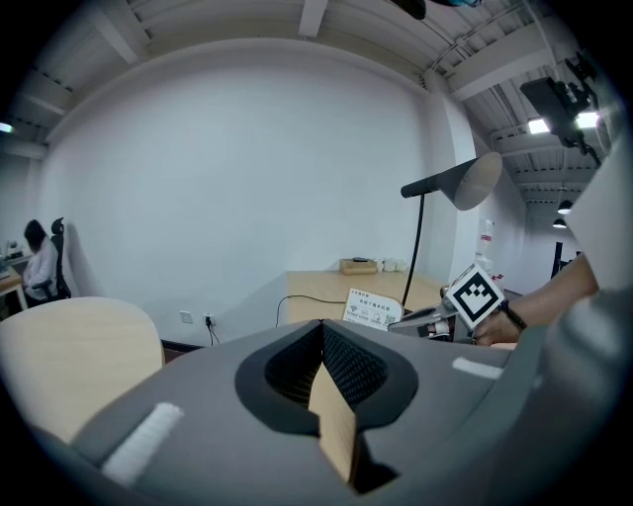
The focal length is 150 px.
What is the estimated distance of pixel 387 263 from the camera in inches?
41.30

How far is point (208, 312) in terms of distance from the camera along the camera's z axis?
888 millimetres

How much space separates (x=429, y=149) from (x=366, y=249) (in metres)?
1.235

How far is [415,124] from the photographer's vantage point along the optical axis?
3.378ft

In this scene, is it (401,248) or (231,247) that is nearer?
(231,247)

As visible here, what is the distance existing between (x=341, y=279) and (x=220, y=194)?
0.914 meters

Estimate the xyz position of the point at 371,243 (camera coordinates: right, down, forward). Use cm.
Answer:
(41.0, -4.7, 109.4)

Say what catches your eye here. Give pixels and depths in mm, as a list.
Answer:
- card stand [374, 309]: 276 mm

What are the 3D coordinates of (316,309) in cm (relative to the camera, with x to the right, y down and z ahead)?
(-0.4, 22.3, 53.2)

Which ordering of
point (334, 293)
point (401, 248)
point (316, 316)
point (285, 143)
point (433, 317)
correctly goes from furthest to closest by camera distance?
point (401, 248)
point (285, 143)
point (334, 293)
point (316, 316)
point (433, 317)

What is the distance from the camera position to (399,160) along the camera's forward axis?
1.044m

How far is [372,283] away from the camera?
82.6cm

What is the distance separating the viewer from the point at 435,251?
1.200 meters

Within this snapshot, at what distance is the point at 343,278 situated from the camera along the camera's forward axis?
2.937 feet

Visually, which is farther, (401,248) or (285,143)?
(401,248)

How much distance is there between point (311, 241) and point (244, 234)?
426 mm

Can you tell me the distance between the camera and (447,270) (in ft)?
3.564

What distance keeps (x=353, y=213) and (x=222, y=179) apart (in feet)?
2.950
